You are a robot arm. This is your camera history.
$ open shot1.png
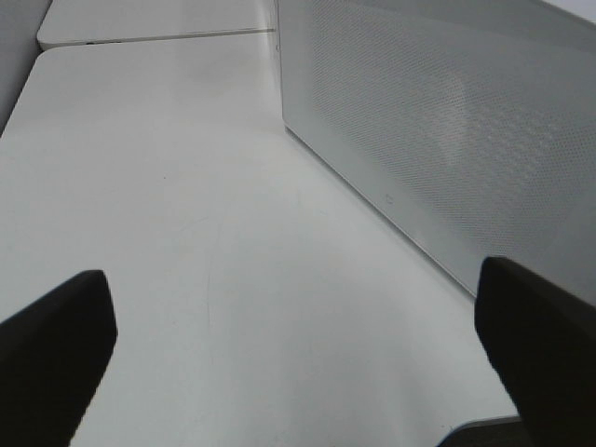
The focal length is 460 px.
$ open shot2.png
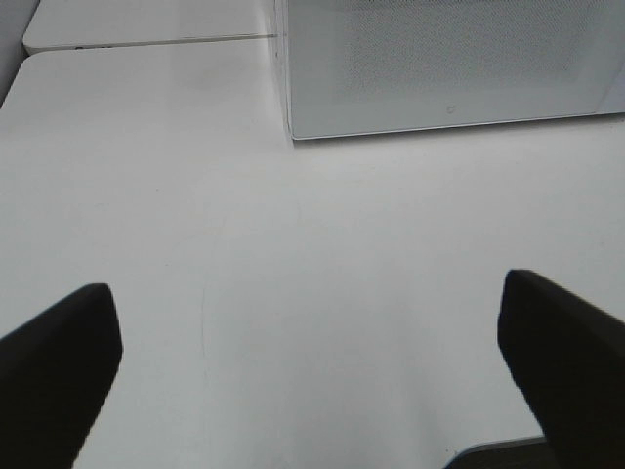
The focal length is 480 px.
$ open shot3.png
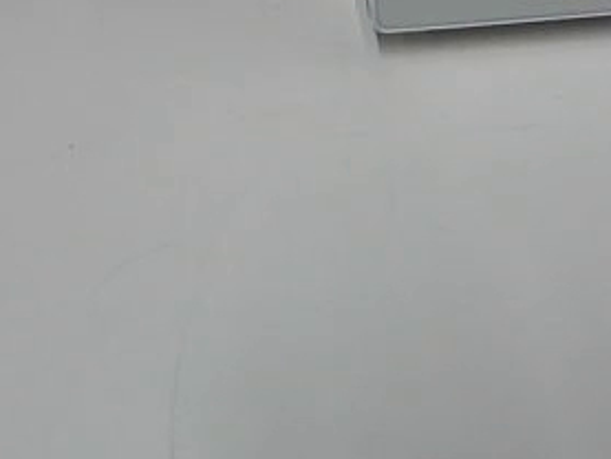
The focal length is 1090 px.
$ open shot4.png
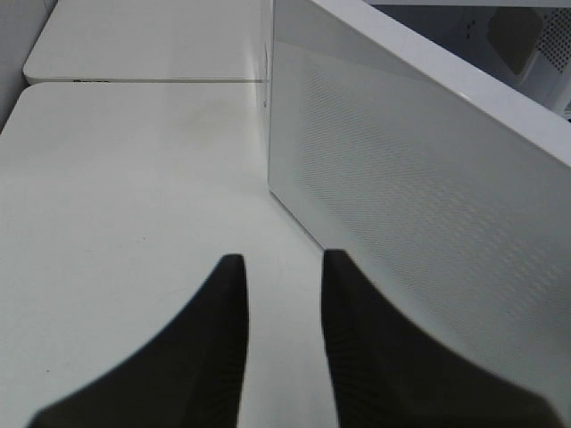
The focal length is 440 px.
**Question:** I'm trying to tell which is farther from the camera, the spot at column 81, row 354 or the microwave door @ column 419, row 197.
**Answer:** the spot at column 81, row 354

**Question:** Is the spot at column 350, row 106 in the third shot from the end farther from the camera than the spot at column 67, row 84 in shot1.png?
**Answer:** no

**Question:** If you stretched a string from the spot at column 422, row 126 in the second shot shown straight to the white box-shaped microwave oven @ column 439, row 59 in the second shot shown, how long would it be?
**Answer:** 8.5 cm

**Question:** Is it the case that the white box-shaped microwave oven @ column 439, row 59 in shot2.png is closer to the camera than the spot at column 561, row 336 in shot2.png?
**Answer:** no

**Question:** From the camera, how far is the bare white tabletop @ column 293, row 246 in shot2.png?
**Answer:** 45.4 cm

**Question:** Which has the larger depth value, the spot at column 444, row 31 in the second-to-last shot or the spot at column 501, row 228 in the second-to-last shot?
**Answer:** the spot at column 444, row 31 in the second-to-last shot

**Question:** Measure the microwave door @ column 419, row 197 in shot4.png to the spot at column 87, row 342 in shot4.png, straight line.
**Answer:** 31.3 cm

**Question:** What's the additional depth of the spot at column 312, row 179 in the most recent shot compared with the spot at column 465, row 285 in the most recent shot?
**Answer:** 11.6 cm

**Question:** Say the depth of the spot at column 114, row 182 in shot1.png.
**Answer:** 51.2 cm

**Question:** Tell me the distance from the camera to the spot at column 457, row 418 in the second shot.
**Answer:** 35.2 cm

